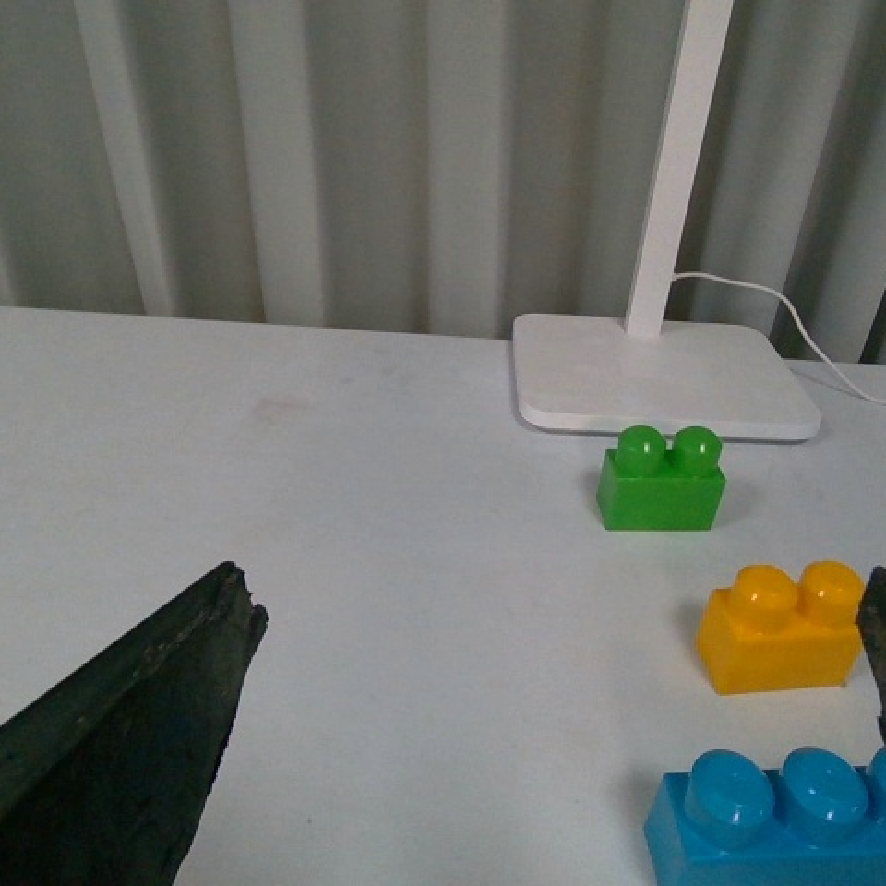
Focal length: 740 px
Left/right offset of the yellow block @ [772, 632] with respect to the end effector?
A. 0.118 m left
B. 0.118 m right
B
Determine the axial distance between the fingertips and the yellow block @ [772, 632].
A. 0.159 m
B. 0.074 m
A
